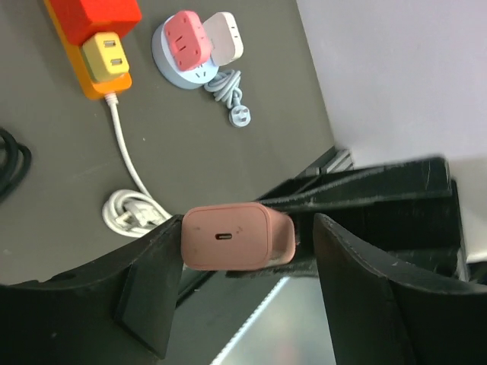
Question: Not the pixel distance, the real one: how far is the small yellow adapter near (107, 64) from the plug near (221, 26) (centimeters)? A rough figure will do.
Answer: Approximately 18 cm

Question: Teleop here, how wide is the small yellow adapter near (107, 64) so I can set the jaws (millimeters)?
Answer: Approximately 43 mm

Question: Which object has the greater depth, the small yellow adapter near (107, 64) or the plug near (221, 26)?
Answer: The plug

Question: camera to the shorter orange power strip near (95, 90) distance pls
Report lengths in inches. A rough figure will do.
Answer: Approximately 13 in

